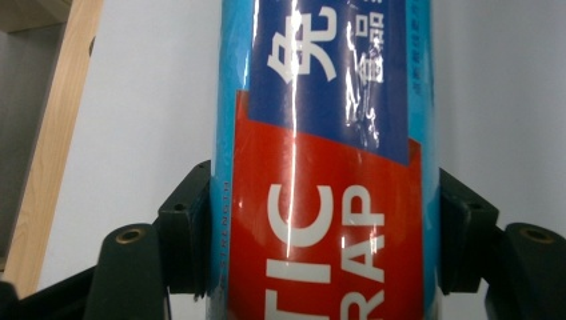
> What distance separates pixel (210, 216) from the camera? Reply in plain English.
Measured from the camera, pixel (210, 216) is 0.08 meters away.
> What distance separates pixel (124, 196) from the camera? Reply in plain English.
Measured from the camera, pixel (124, 196) is 0.30 meters away.
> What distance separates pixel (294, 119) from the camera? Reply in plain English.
Measured from the camera, pixel (294, 119) is 0.07 meters away.
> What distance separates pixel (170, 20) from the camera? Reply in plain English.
Measured from the camera, pixel (170, 20) is 0.33 meters away.
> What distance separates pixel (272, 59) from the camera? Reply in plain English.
Measured from the camera, pixel (272, 59) is 0.07 meters away.
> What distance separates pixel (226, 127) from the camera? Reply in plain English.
Measured from the camera, pixel (226, 127) is 0.07 meters away.
